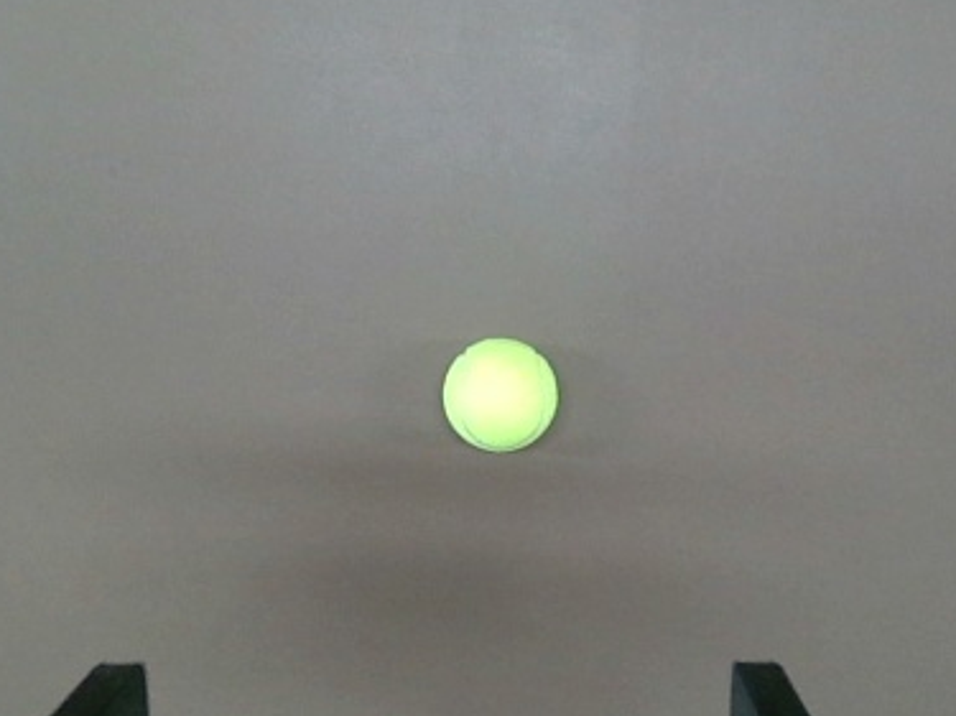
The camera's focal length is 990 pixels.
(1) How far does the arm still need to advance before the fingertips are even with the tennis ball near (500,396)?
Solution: Roughly 0.393 m.
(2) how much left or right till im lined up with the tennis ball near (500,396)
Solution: Something like 0.007 m to the right.
